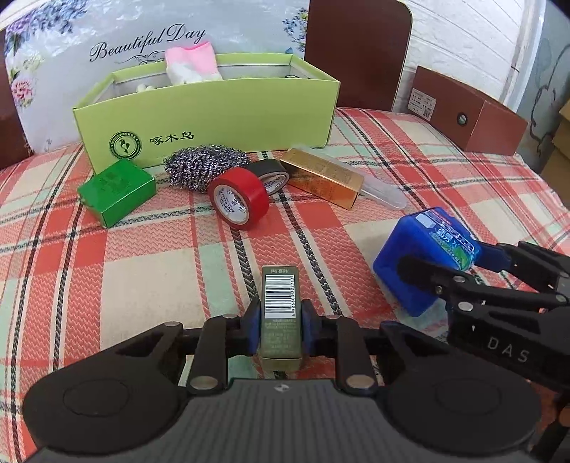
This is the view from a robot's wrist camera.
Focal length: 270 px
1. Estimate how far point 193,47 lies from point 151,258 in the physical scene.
Roughly 30.7 cm in a straight line.
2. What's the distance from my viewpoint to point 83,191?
I'd estimate 19.7 cm.
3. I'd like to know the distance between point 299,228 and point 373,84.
Close to 38.0 cm.
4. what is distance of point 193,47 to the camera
Roughly 28.7 cm from the viewpoint.
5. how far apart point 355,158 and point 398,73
That's roughly 28.2 cm.
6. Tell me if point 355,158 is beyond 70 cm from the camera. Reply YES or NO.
NO.
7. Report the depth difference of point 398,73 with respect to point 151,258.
The gap is 22.1 cm.
